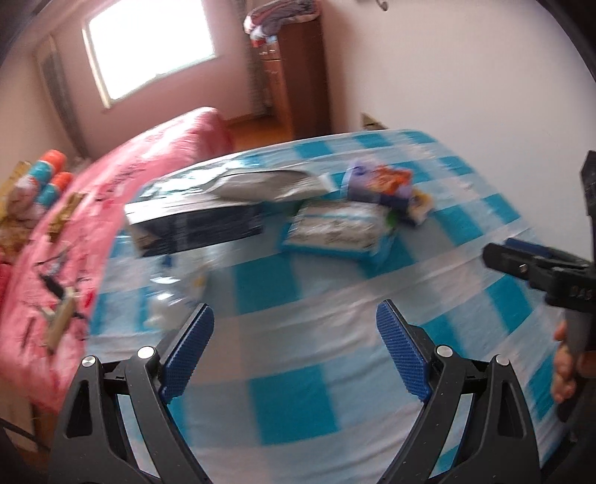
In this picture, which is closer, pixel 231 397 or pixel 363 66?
pixel 231 397

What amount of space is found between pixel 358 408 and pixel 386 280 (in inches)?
4.34

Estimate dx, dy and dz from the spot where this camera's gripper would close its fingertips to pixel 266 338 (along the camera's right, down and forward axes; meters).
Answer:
(-0.022, 0.040, 0.038)

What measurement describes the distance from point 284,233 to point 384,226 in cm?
9.7

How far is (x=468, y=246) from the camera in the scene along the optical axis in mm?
197

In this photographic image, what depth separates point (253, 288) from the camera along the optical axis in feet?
0.656

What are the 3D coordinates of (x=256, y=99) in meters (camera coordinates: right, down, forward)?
(-0.417, -1.548, 2.100)

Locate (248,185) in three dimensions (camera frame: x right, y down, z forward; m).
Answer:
(-0.047, -0.058, 0.223)

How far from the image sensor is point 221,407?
0.431ft

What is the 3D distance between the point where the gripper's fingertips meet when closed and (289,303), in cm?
5.8

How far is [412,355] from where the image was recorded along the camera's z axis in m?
0.070

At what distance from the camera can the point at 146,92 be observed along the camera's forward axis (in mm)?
1705

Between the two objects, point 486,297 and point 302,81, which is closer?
point 486,297

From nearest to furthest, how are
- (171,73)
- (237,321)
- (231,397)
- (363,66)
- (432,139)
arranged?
(231,397) → (237,321) → (432,139) → (363,66) → (171,73)

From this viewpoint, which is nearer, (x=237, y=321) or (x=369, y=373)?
(x=369, y=373)

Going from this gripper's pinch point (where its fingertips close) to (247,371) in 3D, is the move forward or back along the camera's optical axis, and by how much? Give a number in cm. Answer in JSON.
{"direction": "forward", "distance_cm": 2.0}

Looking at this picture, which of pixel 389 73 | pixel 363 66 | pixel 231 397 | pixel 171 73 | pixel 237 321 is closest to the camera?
pixel 231 397

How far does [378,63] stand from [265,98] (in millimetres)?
1727

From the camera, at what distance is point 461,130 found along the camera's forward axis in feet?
1.597

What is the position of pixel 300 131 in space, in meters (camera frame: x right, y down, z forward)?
(0.044, -0.803, 1.510)

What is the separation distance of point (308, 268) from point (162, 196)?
281 millimetres

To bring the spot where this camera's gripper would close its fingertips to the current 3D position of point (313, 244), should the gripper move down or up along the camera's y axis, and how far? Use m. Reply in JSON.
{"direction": "up", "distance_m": 0.033}

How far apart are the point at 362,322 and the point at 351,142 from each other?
317mm

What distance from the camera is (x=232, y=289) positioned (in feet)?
0.660

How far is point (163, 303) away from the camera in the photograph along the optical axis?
0.170 m

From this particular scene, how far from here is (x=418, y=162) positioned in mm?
309

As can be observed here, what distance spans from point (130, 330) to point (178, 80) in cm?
264.7
